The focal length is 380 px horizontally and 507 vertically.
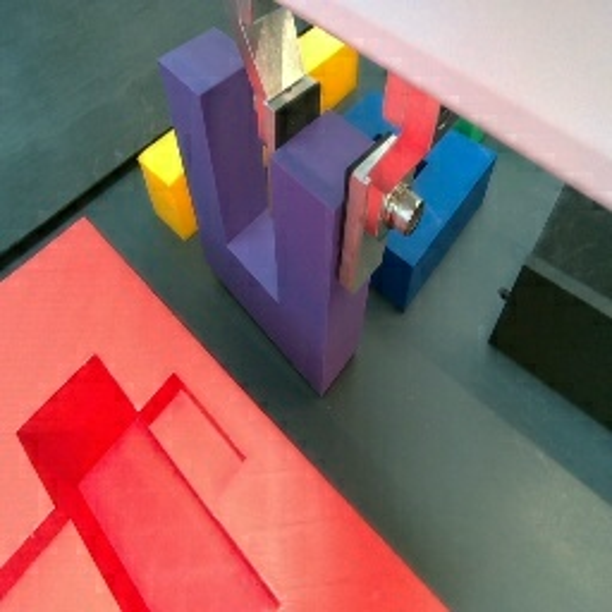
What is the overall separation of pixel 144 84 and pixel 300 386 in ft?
0.766

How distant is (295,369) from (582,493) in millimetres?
142

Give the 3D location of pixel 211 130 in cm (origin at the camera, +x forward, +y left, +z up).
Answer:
(16.9, 3.9, 6.0)

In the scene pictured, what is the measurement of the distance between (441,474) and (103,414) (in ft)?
0.517

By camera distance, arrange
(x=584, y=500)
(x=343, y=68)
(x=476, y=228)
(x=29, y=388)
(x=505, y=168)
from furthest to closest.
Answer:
(x=343, y=68) → (x=505, y=168) → (x=476, y=228) → (x=584, y=500) → (x=29, y=388)

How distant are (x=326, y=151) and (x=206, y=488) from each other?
101 millimetres

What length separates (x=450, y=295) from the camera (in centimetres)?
22.6

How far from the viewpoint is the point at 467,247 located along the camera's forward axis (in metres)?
0.244

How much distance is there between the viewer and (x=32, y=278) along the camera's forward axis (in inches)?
6.84

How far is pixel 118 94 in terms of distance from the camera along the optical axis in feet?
0.960

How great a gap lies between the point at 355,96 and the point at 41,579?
1.085ft

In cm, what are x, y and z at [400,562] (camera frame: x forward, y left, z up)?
(11.2, -3.1, -5.7)

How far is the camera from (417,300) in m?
0.226

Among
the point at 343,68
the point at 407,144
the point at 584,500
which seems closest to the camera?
the point at 407,144

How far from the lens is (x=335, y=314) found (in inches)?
6.62

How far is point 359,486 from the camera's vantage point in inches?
6.94

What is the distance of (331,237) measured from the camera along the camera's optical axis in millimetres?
131

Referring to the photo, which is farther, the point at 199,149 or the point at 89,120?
the point at 89,120

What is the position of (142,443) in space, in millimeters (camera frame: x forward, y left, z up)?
(182, 77, -50)

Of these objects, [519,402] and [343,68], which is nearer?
[519,402]

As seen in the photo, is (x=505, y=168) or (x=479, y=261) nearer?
(x=479, y=261)

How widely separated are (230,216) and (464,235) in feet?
0.508

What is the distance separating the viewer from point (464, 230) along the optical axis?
0.252 metres
